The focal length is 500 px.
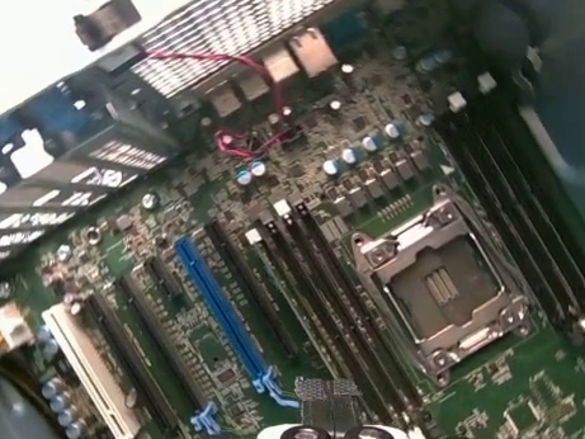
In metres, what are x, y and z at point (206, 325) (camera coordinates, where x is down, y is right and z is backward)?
(0.062, -0.051, -0.297)

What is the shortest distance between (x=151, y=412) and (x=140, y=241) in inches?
3.86

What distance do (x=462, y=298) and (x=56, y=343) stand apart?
236 mm

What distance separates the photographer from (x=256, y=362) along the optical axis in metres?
0.287

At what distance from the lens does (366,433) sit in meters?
0.103

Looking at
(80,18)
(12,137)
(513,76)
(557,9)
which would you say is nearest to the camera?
(80,18)

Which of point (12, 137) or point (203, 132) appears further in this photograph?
point (203, 132)

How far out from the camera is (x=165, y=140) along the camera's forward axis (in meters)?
0.258

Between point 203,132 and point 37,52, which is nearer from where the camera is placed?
point 37,52

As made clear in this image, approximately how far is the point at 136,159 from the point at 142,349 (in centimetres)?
11.8

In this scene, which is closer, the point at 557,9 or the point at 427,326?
the point at 557,9

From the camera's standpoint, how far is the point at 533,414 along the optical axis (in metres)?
0.294

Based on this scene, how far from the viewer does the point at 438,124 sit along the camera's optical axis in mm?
289

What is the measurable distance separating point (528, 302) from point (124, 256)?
23.8 cm

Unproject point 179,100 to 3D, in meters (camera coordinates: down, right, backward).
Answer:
(-0.063, -0.060, -0.264)

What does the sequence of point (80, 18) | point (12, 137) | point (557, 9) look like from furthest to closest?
point (557, 9) > point (12, 137) > point (80, 18)

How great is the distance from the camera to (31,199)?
217mm

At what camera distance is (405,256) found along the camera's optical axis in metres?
0.285

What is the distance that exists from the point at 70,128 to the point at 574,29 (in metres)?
0.212

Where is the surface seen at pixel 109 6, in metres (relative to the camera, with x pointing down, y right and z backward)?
(-0.061, -0.052, -0.142)

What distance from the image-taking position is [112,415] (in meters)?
0.285

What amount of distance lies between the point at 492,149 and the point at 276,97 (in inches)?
5.15

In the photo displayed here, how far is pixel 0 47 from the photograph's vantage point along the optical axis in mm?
309
